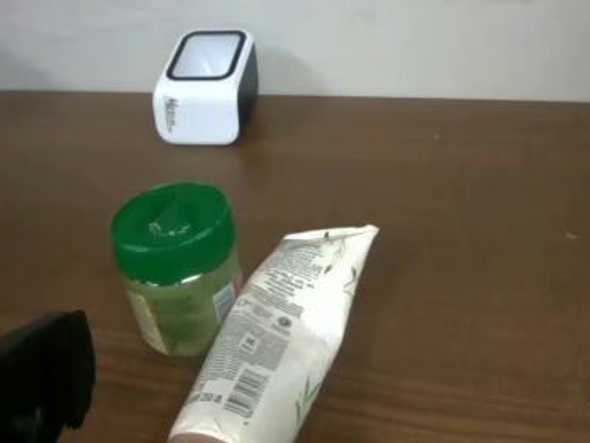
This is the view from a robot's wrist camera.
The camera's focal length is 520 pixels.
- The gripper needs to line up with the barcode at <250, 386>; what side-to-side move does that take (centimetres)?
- Just about 4.0 cm left.
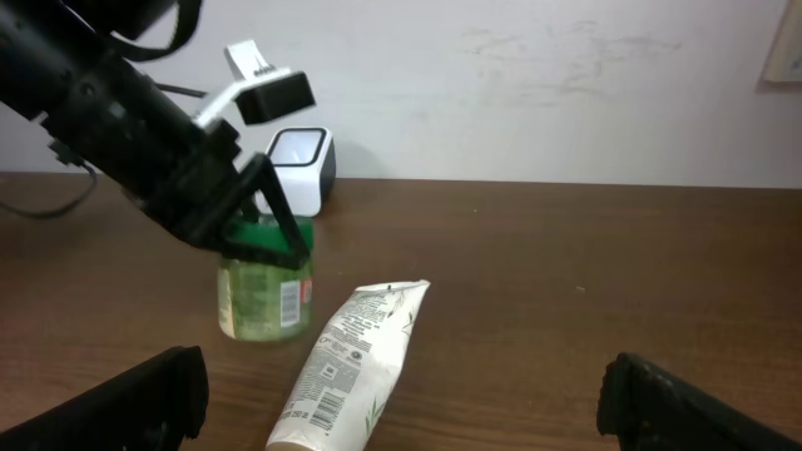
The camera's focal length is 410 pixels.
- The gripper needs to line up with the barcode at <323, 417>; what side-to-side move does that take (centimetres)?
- Just about 4.2 cm left.
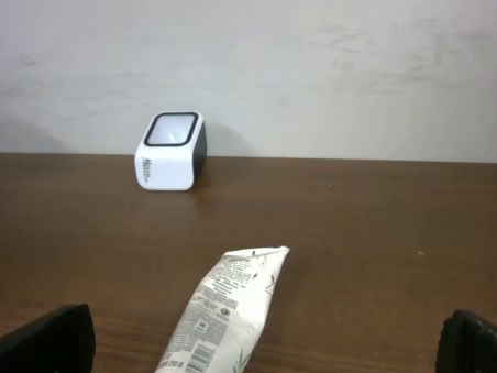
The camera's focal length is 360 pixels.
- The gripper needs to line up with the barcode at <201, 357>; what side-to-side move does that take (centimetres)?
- Just about 4.0 cm left.
